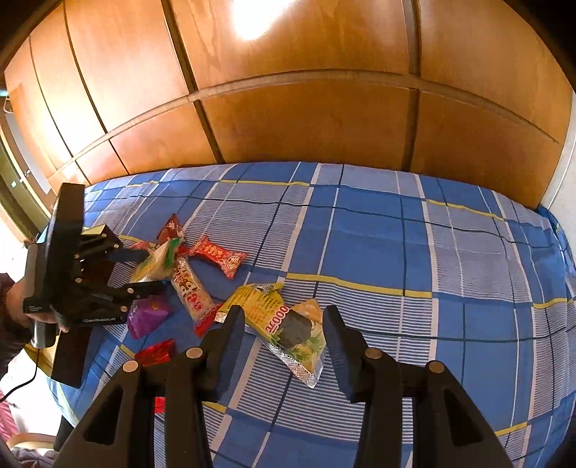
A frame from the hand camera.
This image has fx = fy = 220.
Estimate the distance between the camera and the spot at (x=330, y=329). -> 9.8 centimetres.
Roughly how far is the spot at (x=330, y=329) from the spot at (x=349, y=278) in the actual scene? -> 14.2 centimetres.
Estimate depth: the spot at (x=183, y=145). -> 44.4 centimetres.
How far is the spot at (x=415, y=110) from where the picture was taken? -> 25.5 centimetres.
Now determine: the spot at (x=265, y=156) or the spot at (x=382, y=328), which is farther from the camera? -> The spot at (x=265, y=156).
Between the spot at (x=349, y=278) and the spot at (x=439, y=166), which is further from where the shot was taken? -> The spot at (x=439, y=166).
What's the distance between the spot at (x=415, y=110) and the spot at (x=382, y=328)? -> 32.9 centimetres.
